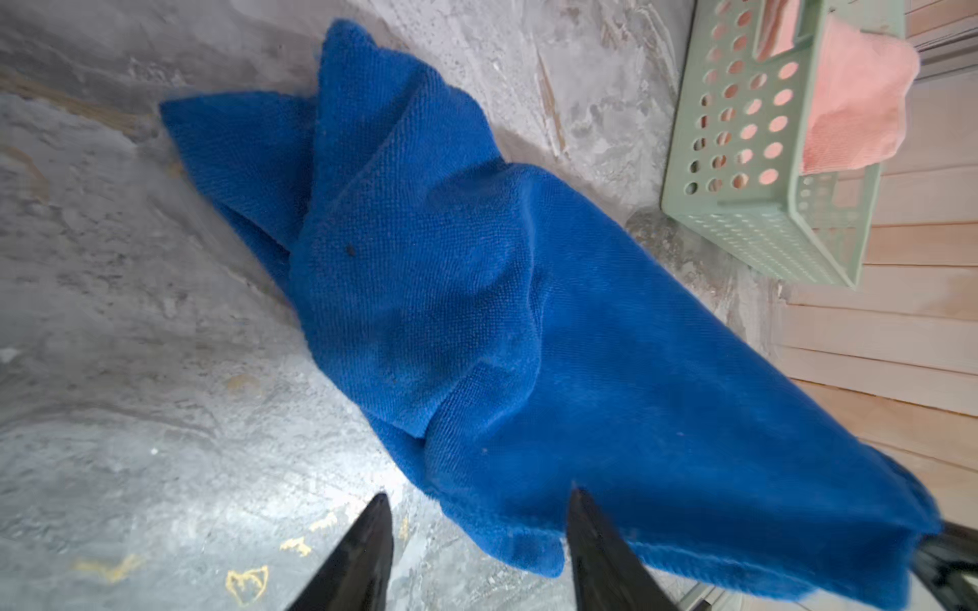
Suppose the picture is rotated 270 degrees counterclockwise. Is the larger pale green basket at (738, 194) then in the top or bottom half?

bottom

To centre the larger pale green basket at (738, 194) in a zoomed-in view, which direction should the view window pan, right or left?

right

